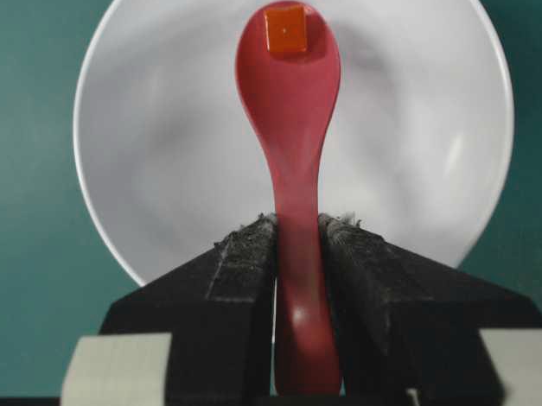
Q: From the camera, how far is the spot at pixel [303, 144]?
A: around 16.2cm
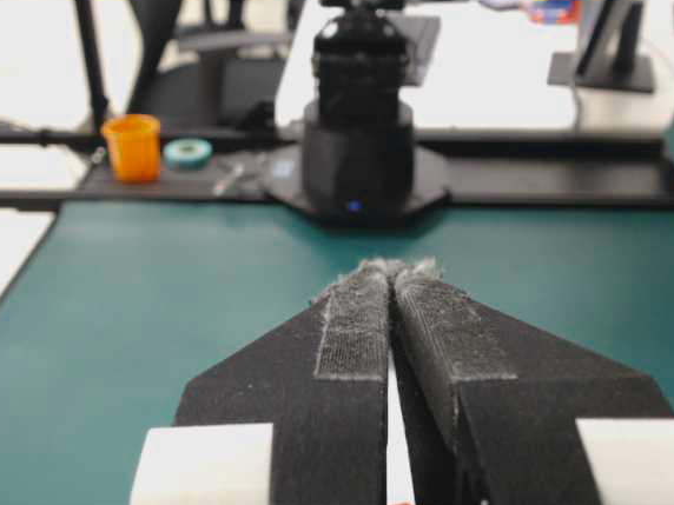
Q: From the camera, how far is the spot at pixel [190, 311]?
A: around 51.7cm
